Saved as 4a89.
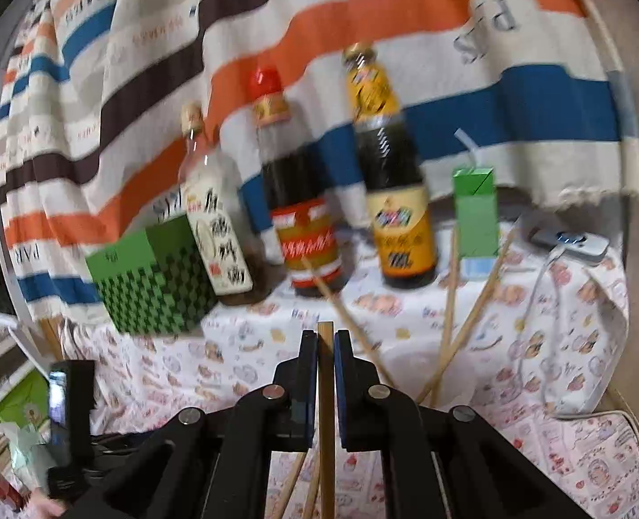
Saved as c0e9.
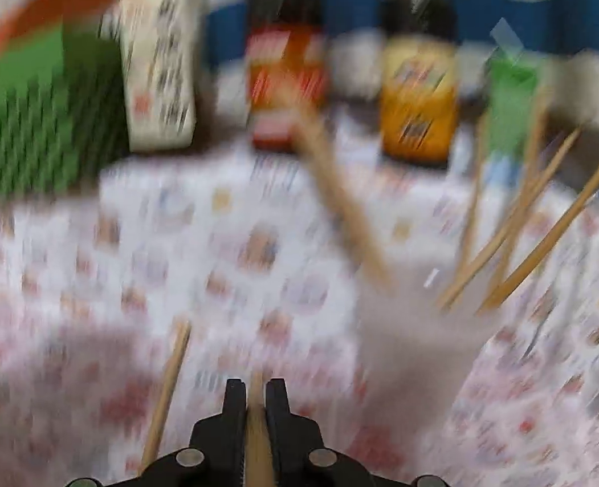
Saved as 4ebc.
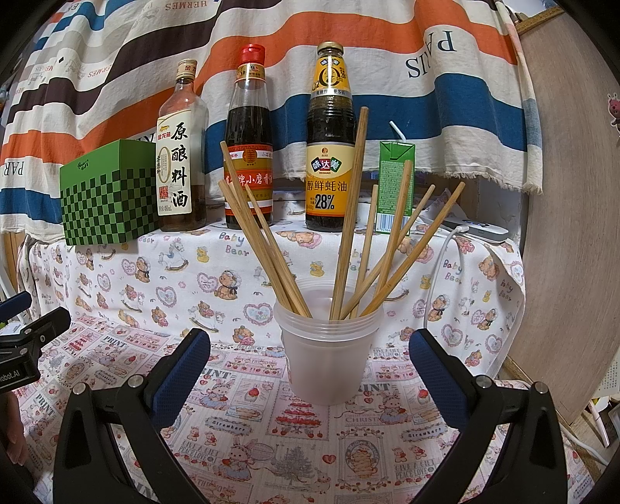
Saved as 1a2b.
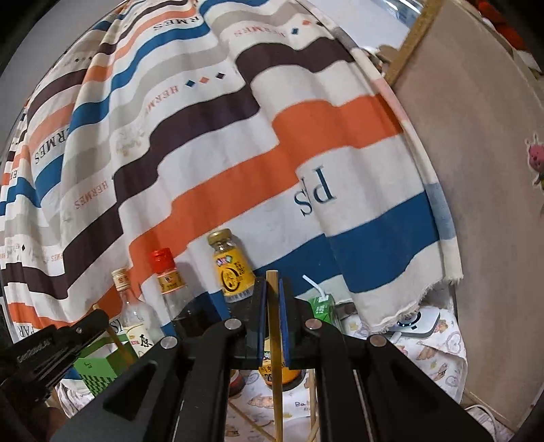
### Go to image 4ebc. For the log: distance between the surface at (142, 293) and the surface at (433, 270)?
~0.40 m

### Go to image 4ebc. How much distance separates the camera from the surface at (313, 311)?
~0.25 m

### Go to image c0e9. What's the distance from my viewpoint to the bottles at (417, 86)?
~0.23 m

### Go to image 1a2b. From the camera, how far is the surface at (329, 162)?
~0.19 m

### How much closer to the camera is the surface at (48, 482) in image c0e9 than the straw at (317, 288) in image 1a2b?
0.15 m

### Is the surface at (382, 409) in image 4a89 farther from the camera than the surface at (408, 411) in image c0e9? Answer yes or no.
no

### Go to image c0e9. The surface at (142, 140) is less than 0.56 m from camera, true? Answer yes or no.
yes

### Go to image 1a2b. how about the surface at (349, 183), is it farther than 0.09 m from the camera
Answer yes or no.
yes

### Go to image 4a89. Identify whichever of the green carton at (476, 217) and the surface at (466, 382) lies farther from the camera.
the green carton at (476, 217)

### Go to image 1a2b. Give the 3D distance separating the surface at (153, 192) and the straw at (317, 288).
~0.31 m

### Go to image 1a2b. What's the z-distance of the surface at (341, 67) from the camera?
~0.21 m

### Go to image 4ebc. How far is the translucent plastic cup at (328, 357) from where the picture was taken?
~0.18 m

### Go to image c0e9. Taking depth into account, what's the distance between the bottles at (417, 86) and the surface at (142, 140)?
~0.22 m

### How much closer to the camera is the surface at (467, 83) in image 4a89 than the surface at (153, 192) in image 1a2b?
0.10 m

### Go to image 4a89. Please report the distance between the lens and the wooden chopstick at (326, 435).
~0.10 m

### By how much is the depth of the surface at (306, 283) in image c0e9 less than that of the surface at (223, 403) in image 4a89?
0.09 m

